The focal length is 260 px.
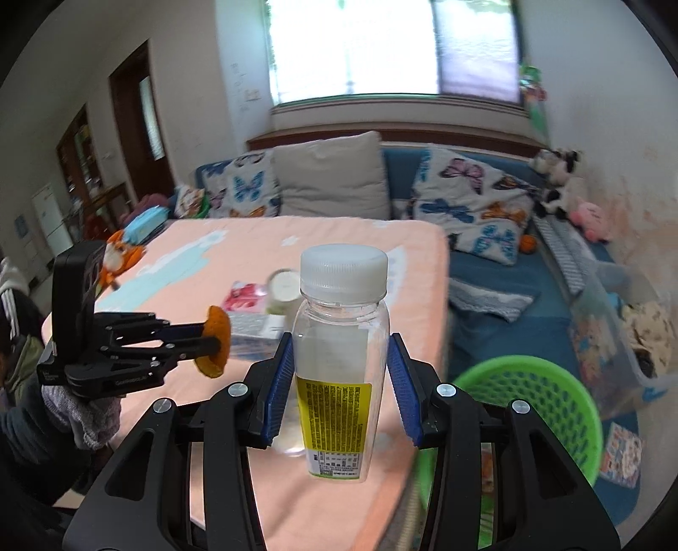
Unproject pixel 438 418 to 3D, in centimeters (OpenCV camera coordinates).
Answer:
(3.0, 4.4, 6.7)

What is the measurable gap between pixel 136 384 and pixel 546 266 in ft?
4.181

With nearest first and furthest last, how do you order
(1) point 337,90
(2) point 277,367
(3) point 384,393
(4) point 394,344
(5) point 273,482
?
(2) point 277,367 → (4) point 394,344 → (5) point 273,482 → (3) point 384,393 → (1) point 337,90

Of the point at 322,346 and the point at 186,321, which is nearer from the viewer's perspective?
the point at 322,346

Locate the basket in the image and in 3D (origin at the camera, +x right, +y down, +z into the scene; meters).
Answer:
[542, 402], at (0.311, 0.200, 0.277)

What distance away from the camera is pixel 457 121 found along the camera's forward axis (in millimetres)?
1502

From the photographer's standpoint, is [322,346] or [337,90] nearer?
[322,346]

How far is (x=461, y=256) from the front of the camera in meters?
0.998

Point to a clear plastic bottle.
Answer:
[341, 364]

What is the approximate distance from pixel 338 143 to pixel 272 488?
1.293m

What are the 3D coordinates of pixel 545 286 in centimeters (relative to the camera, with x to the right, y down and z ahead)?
(79.0, 5.1, 78.6)

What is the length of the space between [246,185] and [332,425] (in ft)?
4.869

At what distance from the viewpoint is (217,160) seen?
1626 mm

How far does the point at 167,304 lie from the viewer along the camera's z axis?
0.466 metres

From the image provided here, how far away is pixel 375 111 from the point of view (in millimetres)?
1645

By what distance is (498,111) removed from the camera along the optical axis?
1346mm

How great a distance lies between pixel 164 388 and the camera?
30.3cm

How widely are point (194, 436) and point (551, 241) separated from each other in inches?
48.47

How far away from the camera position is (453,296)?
0.811 m
